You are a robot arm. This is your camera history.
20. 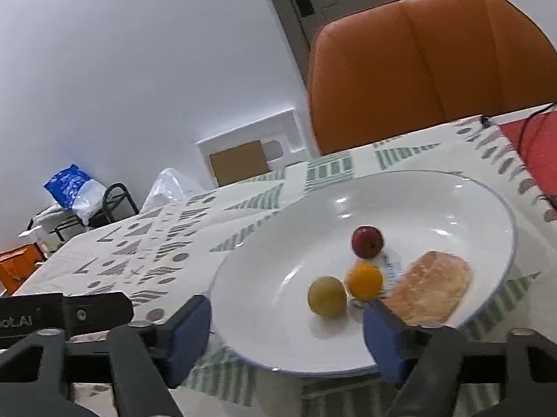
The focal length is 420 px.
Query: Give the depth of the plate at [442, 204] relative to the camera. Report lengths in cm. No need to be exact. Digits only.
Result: 30
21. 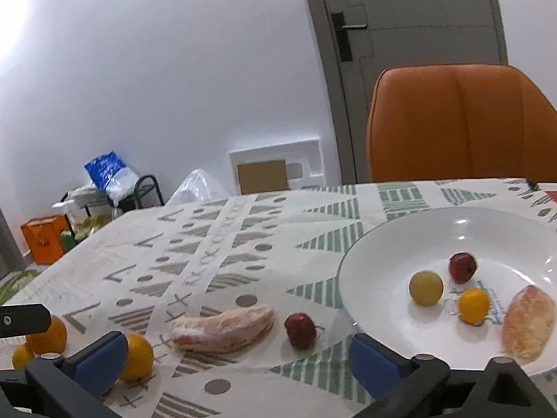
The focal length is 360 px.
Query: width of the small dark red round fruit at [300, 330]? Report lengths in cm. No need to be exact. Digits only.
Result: 2
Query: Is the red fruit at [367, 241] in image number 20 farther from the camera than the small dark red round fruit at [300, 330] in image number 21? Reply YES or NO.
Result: YES
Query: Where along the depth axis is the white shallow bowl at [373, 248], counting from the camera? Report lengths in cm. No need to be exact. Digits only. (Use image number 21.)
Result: 29
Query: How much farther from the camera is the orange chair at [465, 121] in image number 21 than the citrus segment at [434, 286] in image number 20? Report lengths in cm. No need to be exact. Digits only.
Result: 38
